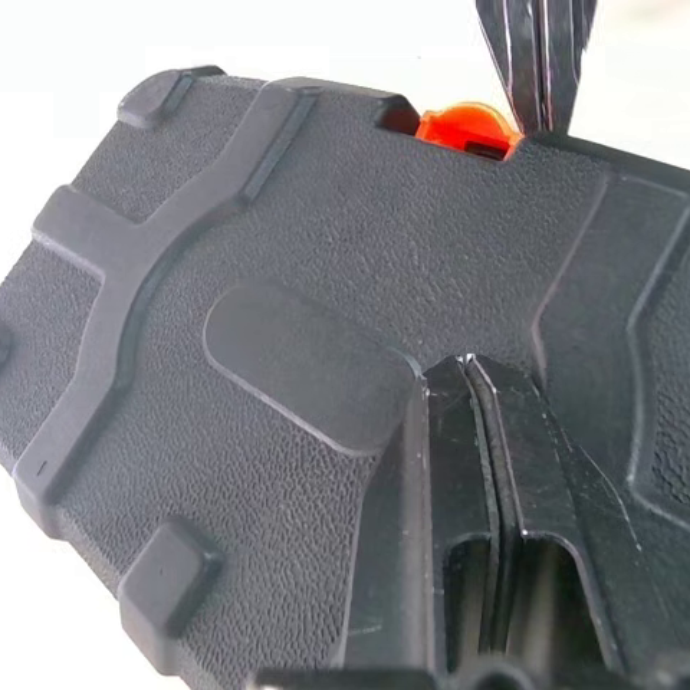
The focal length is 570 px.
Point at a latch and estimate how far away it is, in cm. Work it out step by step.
Position in the image: (465, 125)
Opposite edges: (464, 152), (476, 103)
Span in pixels = √((476 - 464)² + (152 - 103)²) = 50 px
Actual span ≈ 1.1 cm
Depth = focal length · actual span / span in pixels = 570 · 1.1 / 50 = 12.5 cm
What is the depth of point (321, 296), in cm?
12.7
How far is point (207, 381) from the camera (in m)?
0.132
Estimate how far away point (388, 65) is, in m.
0.207
